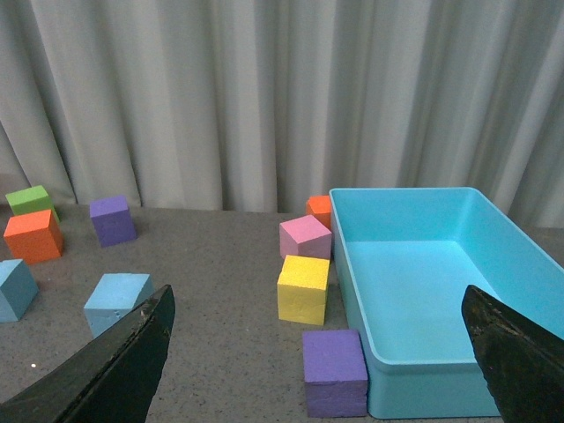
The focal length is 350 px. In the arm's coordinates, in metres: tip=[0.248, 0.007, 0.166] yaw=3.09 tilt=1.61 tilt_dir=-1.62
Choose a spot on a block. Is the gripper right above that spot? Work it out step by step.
Block: at (336, 376)
Going straight down, the gripper lands: below the picture
Gap right in the picture ~ 0.035 m
Gap up in the picture ~ 0.139 m
Picture right, in the arm's axes = (cos(yaw), sin(yaw)) = (cos(3.09), sin(3.09)) = (-0.999, 0.052)
Picture up, in the arm's axes = (-sin(yaw), cos(yaw)) = (-0.052, -0.999)
Move = gap right * picture right + gap up * picture up = 0.035 * (-0.999, 0.052) + 0.139 * (-0.052, -0.999) = (-0.042, -0.137) m
Target = tip + move = (0.248, 0.007) + (-0.042, -0.137) = (0.206, -0.130) m
Distance to move = sqrt((-0.042)**2 + (-0.137)**2) = 0.143 m
Lined up (within 0.02 m)? 0.143 >= 0.02, so no
